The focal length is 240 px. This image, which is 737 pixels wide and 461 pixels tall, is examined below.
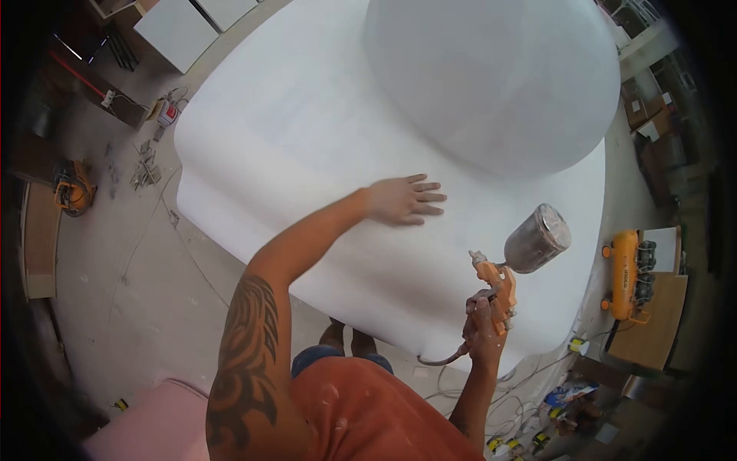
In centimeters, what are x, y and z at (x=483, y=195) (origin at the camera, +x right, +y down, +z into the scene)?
(29.8, -6.4, 53.5)

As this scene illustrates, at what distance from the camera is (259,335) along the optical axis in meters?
0.213

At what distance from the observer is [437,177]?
21.49 inches

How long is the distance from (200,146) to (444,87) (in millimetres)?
717

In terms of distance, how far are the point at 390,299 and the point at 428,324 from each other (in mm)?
159

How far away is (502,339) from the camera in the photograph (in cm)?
29.5

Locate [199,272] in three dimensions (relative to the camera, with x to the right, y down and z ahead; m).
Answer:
(-1.095, 0.345, 1.248)

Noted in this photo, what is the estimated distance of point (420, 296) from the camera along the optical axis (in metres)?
0.593

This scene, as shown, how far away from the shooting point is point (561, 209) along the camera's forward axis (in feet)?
1.705

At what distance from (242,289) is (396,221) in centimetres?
33.6

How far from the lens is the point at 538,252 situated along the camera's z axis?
26.0 cm

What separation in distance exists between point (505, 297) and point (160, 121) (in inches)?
84.84

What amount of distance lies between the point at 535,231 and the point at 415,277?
34.5 centimetres

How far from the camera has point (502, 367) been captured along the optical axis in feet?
2.362

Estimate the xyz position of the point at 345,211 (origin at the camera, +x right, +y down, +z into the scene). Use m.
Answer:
(-0.035, -0.017, 0.433)

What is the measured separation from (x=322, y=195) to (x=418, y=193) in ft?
0.805

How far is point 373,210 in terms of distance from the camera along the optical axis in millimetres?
478

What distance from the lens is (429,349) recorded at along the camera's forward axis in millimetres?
712
